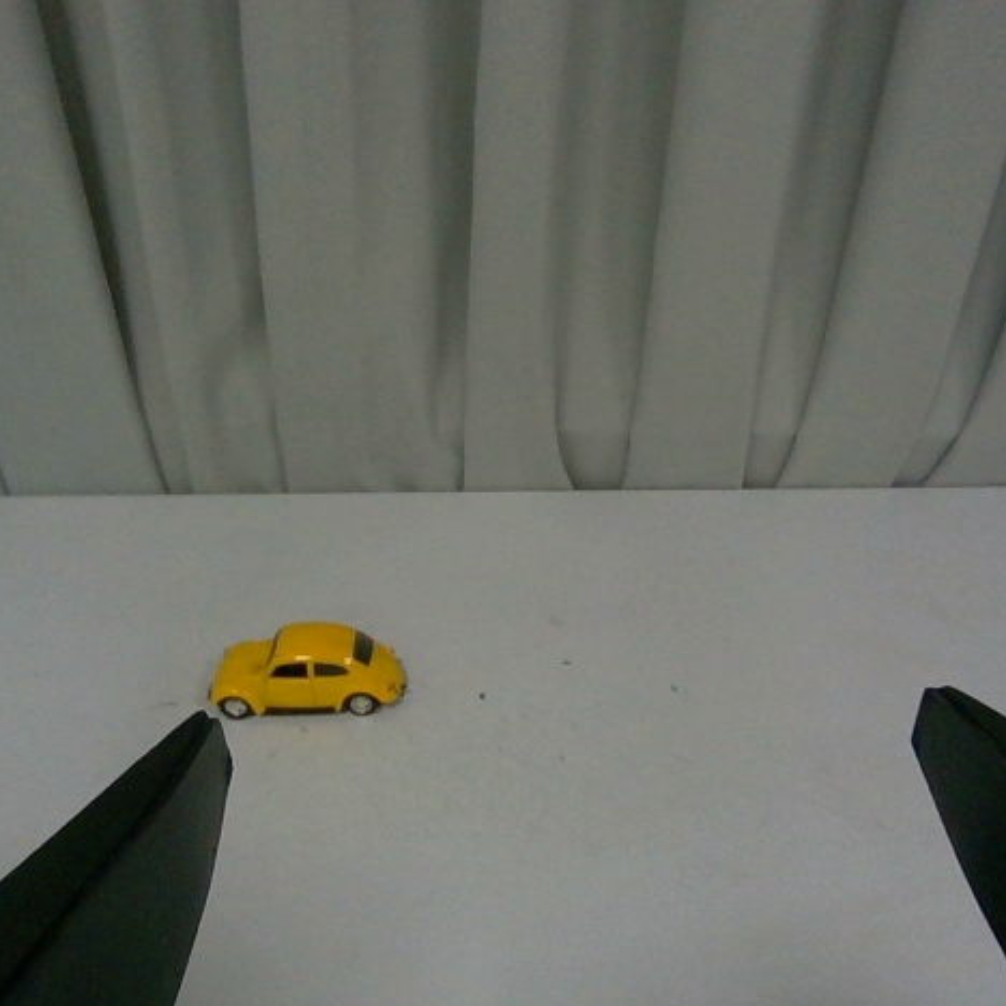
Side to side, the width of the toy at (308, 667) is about 0.04 m.
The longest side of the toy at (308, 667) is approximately 0.10 m.
